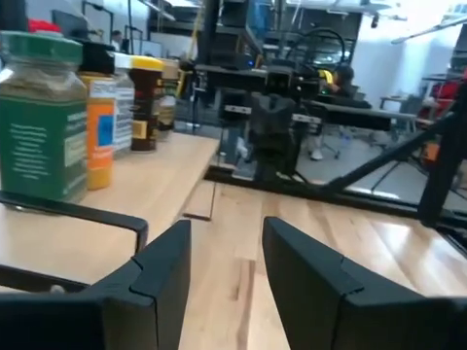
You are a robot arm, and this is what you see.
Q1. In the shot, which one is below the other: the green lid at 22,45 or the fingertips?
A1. the fingertips

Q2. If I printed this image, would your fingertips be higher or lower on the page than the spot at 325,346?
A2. higher

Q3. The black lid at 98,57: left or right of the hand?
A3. left

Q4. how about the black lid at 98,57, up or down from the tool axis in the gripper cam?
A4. up

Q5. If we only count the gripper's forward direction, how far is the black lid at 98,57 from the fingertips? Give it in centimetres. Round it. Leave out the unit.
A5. 14

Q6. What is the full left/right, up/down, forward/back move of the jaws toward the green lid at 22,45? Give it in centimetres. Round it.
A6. 11 to the left, 7 up and 9 forward

